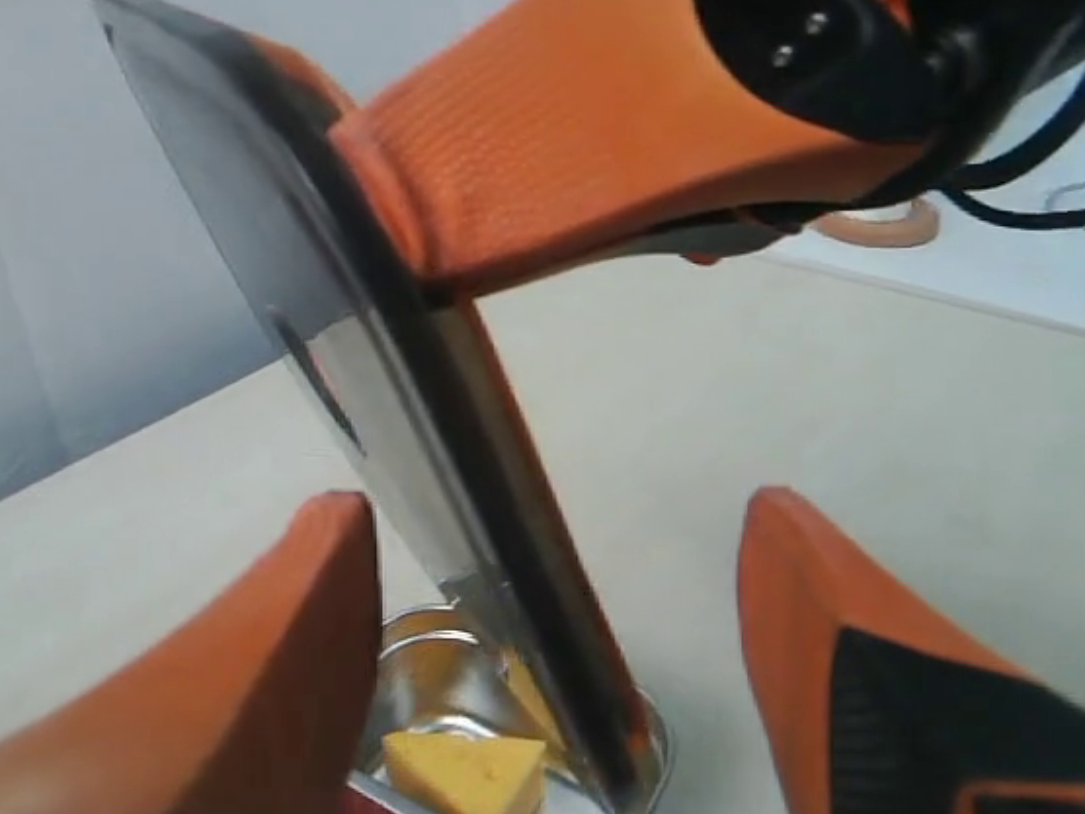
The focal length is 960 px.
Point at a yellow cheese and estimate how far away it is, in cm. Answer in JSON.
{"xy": [465, 772], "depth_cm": 41.0}
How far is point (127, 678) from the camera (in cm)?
7.7
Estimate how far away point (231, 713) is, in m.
0.071
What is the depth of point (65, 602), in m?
0.559
